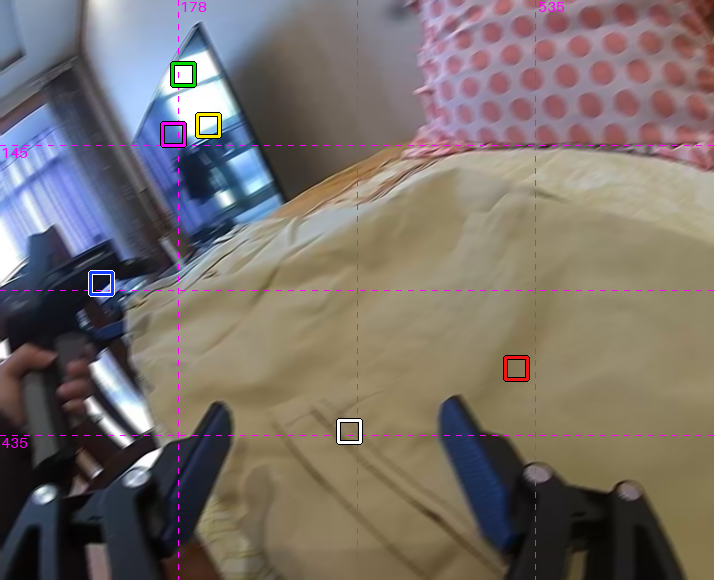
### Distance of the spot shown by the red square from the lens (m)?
0.120

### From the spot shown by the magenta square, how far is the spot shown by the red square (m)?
1.352

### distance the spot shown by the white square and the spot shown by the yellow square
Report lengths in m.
1.011

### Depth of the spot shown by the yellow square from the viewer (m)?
0.869

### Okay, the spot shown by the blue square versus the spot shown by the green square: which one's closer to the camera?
spot shown by the blue square

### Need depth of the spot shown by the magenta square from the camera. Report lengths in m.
1.076

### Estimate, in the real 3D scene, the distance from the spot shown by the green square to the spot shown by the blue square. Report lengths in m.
0.888

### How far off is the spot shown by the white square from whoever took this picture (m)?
0.122

